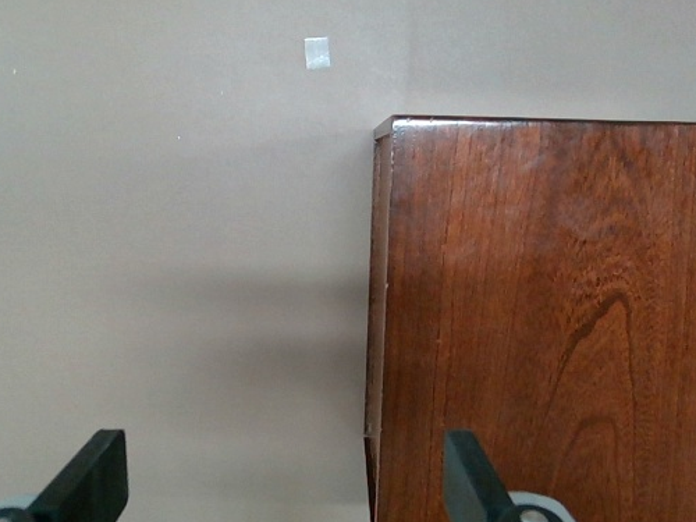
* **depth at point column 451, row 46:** 536 mm.
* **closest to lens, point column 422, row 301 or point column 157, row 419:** Point column 422, row 301.
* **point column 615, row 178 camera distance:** 358 mm.
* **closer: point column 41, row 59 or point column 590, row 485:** Point column 590, row 485.
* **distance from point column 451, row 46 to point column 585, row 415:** 360 mm.
